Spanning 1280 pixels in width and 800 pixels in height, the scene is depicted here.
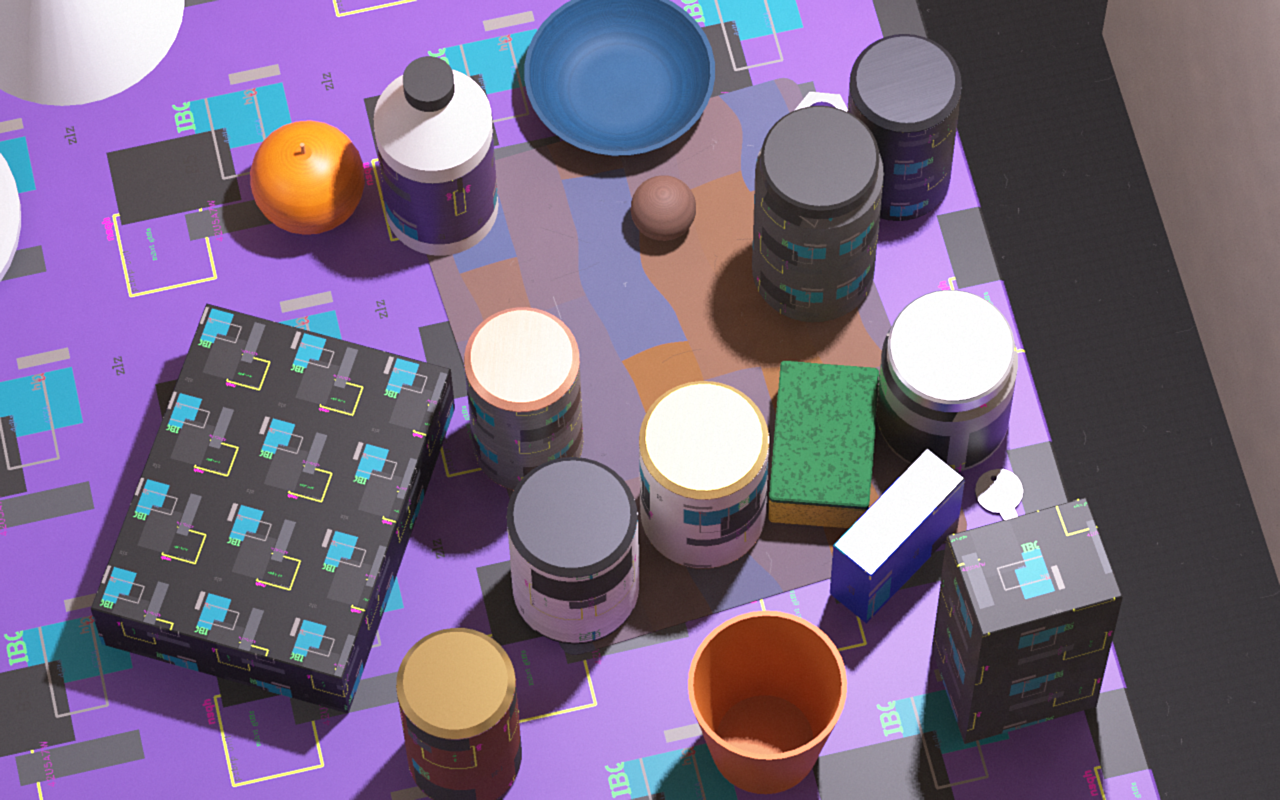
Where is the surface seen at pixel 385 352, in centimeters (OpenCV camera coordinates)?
(-15.0, -2.8, 261.2)

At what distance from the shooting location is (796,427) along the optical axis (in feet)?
8.566

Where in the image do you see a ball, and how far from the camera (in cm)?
[663, 208], 267.1 cm

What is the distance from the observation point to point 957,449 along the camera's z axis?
260.1cm

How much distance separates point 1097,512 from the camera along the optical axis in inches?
137.89

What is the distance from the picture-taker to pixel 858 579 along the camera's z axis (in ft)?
8.367

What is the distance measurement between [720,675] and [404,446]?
0.757ft

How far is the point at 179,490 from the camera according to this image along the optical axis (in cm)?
257.6

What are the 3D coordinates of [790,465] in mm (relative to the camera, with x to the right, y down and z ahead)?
(88, 38, 2601)

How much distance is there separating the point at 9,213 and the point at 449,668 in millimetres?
450

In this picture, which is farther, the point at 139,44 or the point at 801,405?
the point at 801,405

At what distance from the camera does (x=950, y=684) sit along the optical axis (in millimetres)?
2558

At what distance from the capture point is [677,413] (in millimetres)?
2534

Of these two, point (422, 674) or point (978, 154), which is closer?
point (422, 674)

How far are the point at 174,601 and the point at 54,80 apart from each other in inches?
12.55

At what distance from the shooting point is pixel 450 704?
244.9 cm

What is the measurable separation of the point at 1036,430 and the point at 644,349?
24.0 cm

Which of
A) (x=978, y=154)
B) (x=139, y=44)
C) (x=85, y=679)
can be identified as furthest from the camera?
(x=978, y=154)
